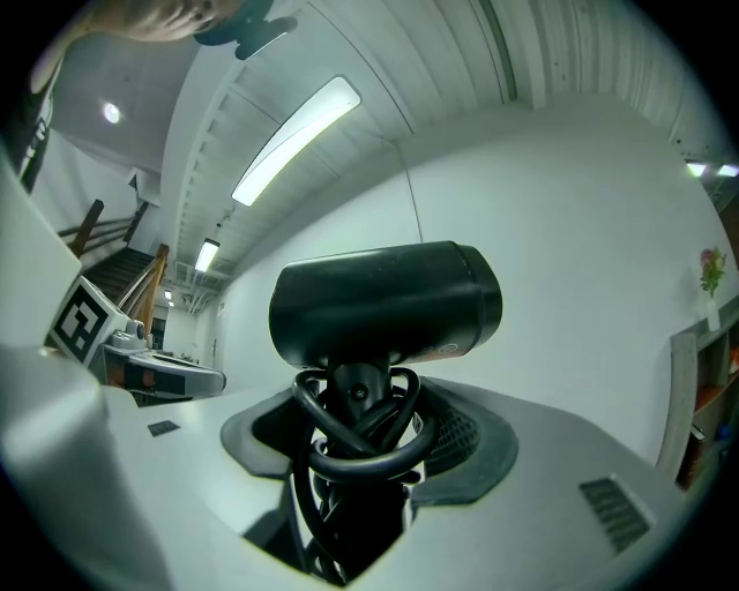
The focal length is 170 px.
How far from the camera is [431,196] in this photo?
82.8cm

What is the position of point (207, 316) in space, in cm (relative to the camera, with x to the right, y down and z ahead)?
(-408.3, 57.3, 347.3)

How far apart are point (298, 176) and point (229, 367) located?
2501 millimetres

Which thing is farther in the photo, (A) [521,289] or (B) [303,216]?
(B) [303,216]

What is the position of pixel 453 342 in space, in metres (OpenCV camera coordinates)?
(0.048, 0.027, 0.089)

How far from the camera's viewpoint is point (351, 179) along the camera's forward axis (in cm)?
128.8

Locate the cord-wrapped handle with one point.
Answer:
(353,429)

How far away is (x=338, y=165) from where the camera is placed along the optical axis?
125.8 centimetres

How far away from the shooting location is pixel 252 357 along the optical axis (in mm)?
1524

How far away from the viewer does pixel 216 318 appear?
2792 millimetres

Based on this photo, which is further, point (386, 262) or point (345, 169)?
point (345, 169)

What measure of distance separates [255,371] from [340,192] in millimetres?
1815

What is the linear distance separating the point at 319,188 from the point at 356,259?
176.0 cm

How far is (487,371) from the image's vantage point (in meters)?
0.530

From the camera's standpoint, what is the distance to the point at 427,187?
85.3cm

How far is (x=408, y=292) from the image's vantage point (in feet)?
0.276

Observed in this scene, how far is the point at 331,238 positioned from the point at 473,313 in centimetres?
124.6

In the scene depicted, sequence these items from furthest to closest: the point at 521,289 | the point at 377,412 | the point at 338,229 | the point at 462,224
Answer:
the point at 338,229, the point at 462,224, the point at 521,289, the point at 377,412
